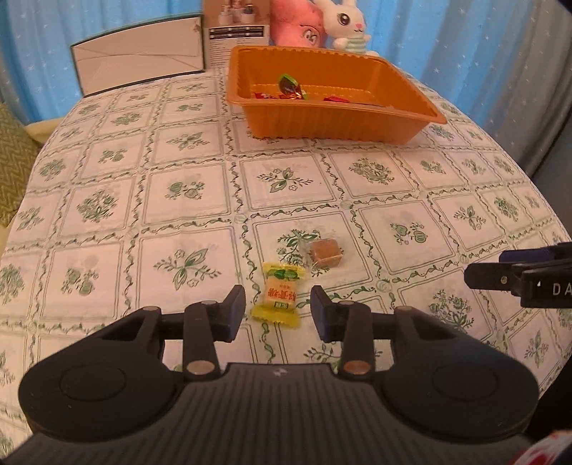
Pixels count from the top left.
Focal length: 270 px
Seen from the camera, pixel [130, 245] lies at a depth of 20.8 centimeters.
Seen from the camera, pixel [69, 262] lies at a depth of 18.9 centimeters.
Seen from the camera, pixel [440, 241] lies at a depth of 23.2 centimeters.
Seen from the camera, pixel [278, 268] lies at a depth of 19.7 centimeters.
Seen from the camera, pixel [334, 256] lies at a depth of 20.5 centimeters.
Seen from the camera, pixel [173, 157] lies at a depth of 28.5 centimeters.
